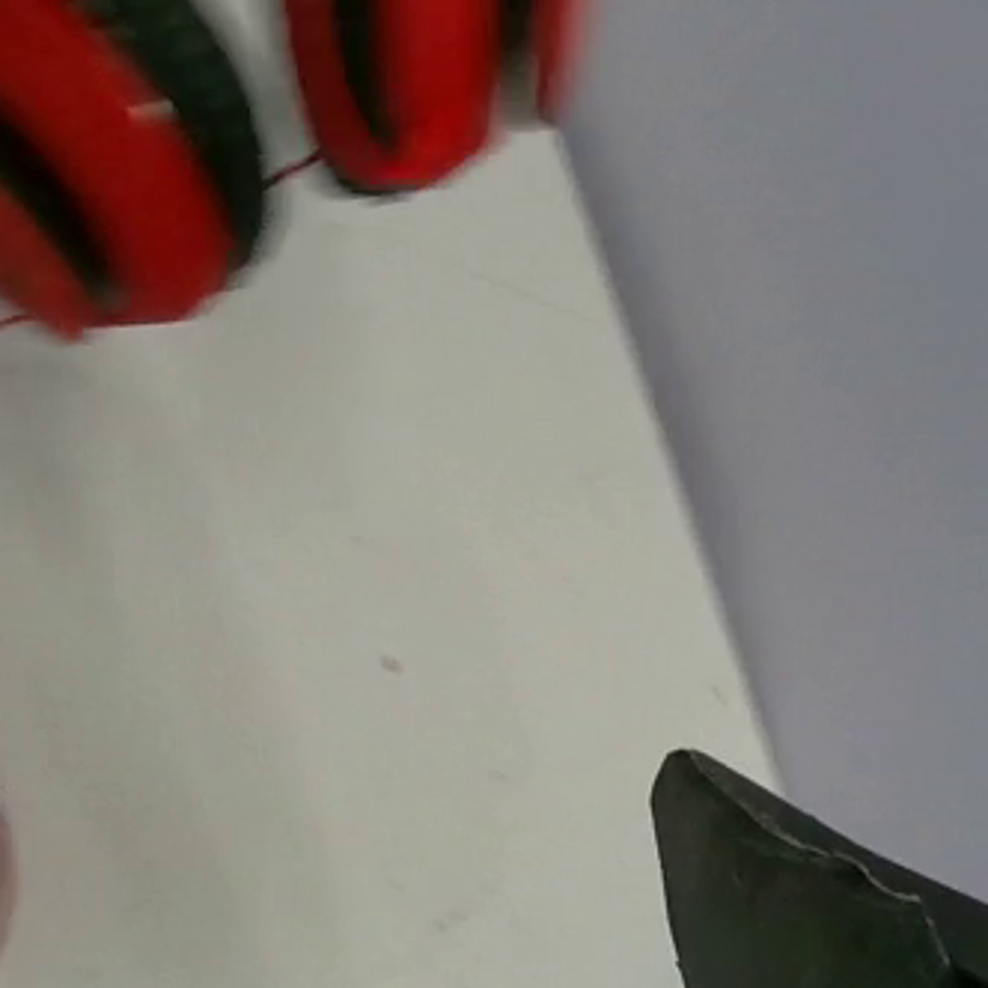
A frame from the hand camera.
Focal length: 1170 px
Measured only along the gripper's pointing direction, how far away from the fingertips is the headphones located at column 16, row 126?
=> About 11.9 centimeters, forward only.
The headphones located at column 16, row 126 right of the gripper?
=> no
